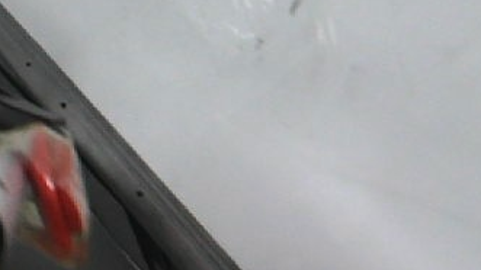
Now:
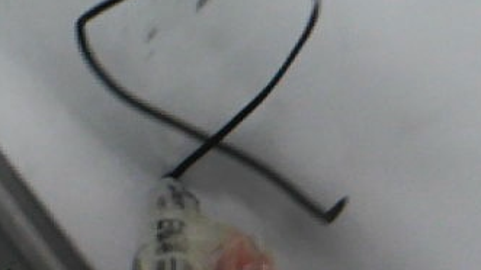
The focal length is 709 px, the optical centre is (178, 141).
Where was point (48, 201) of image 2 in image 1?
[186, 191]
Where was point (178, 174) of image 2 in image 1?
hidden
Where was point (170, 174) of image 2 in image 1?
hidden
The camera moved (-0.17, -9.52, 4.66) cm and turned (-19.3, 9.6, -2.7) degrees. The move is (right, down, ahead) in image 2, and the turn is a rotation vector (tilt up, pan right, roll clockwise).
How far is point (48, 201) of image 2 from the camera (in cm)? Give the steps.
Same point in image 1: (186, 191)
Lens distortion: small
With the camera's turn undone = (186, 191) rotated by (19.3, -9.6, 2.7) degrees = (67, -57)
Disparity in y = -57 - 201 = -258 px
Pixels from centre = -57 - 141 = -198 px
Depth = (focal length × move down - pixels from centre × move ahead) / disparity = (709 × (-9.52) - (-198) × 4.66) / (-258) = (-6749.68 - (-922.68)) / (-258) = -5827 / (-258) = 22.6 cm
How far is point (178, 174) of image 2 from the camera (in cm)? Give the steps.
Same point in image 1: hidden, so can't triangulate
Depth by eye ≈ 19.9 cm
